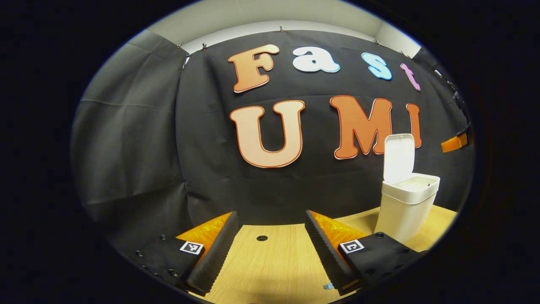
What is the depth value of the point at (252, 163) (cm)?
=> Approximately 61.9 cm.
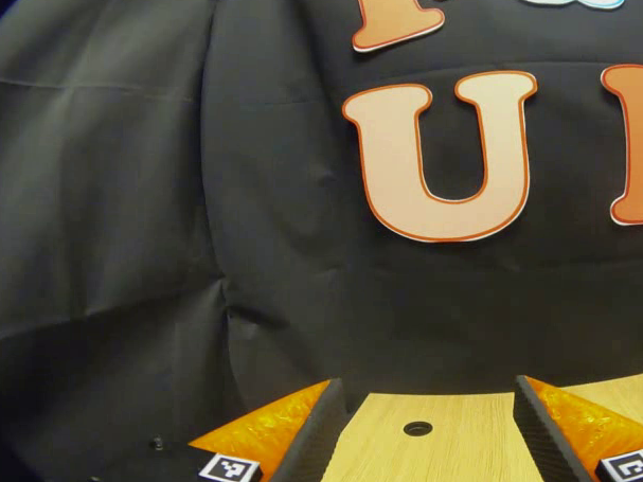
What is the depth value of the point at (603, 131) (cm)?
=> Approximately 39.6 cm.
